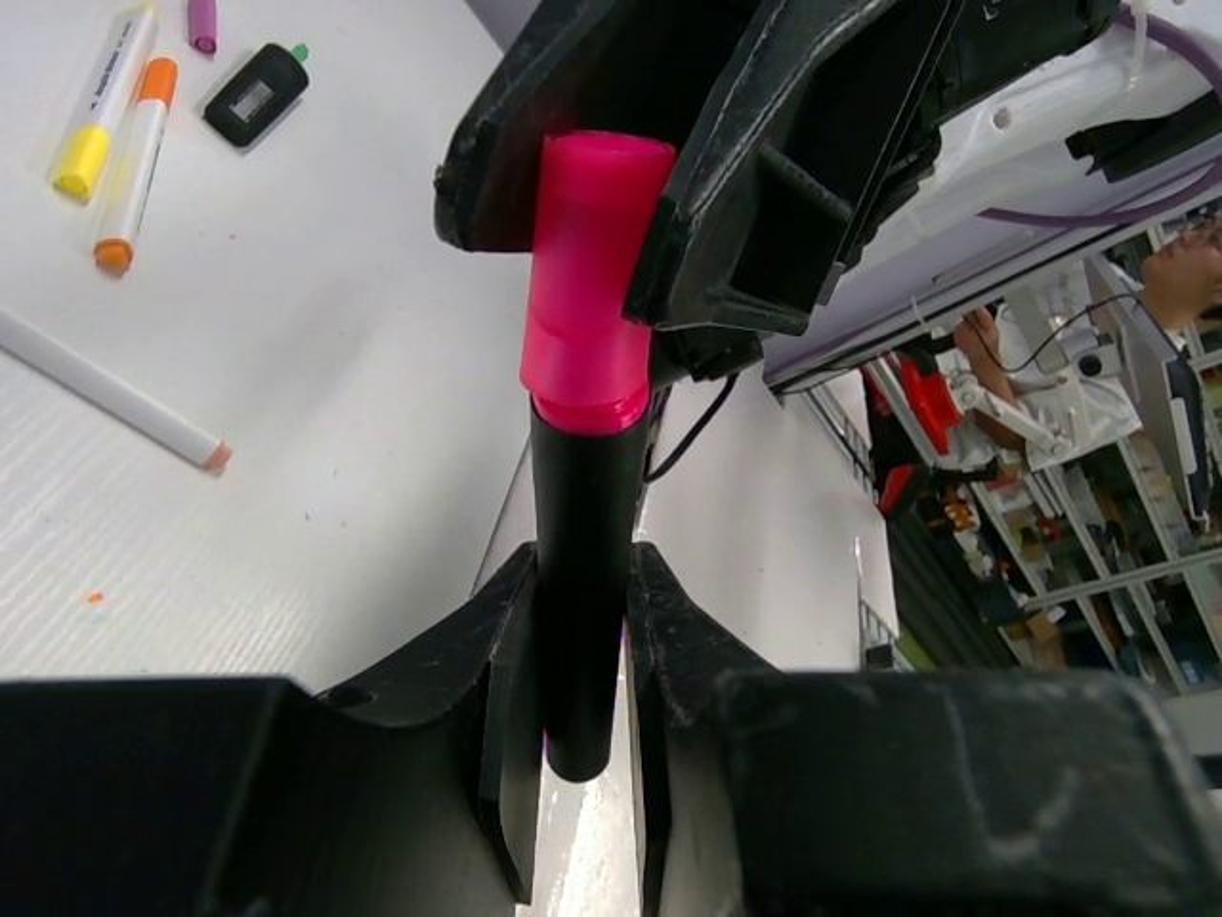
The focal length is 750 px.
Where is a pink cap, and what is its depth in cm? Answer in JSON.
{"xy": [600, 180], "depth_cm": 8.9}
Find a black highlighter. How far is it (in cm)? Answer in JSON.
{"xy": [273, 77], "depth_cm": 39.2}
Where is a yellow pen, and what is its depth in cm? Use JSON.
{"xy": [128, 46], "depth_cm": 33.3}
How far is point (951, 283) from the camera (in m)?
0.78
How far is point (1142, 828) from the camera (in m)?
0.03
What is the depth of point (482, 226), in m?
0.10
